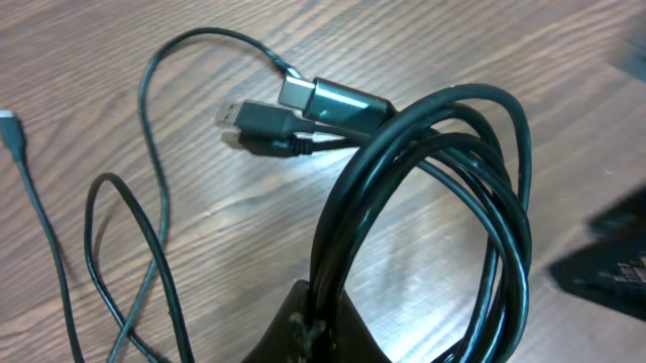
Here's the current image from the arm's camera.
Estimate how far from the lens pixel (31, 58) is.
26.4 cm
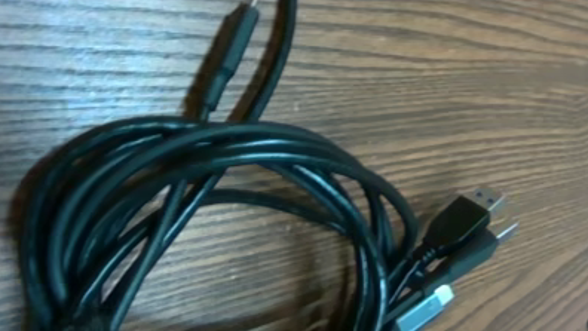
Estimate how far from the lens pixel (505, 40) is.
23.0 cm
